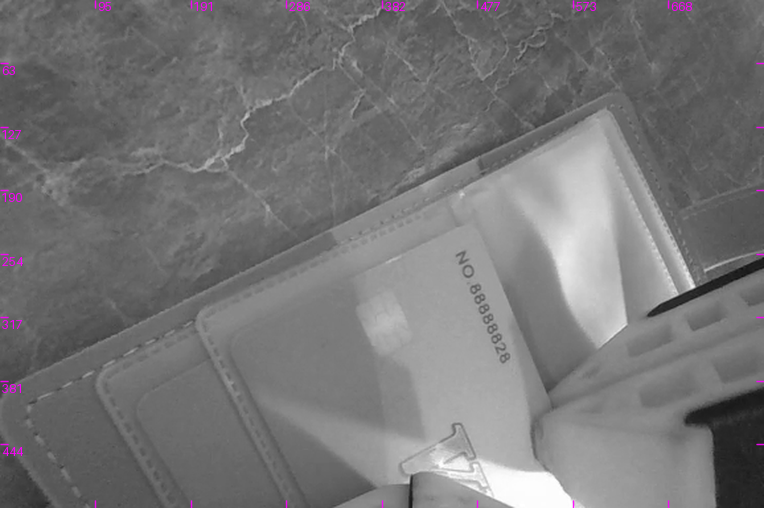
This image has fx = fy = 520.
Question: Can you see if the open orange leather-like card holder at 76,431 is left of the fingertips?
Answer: Yes.

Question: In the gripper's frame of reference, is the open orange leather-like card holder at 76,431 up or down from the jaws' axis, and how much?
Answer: Up by 2.2 centimetres.

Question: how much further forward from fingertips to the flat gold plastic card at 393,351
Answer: 1.8 centimetres.

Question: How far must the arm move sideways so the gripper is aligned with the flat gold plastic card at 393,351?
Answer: Left by 0.5 centimetres.

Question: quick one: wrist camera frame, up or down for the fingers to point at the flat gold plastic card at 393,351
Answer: Up.

